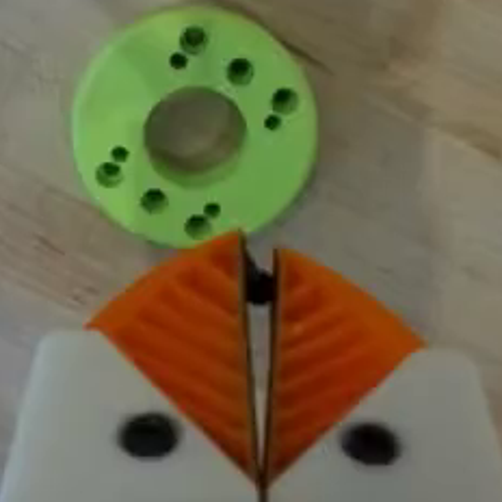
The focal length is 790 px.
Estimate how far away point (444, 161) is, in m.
0.317
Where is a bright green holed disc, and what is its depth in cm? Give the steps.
Location: (191, 53)
Edges: (74, 152), (312, 97)
Span in the image = sqrt((312 - 74)^2 + (152 - 97)^2) = 244 px
Physical span ≈ 8.7 cm
Distance = focal length * physical span / span in the image = 790 * 8.7 / 244 = 28.2 cm
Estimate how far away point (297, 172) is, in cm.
29.2
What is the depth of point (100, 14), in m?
0.282
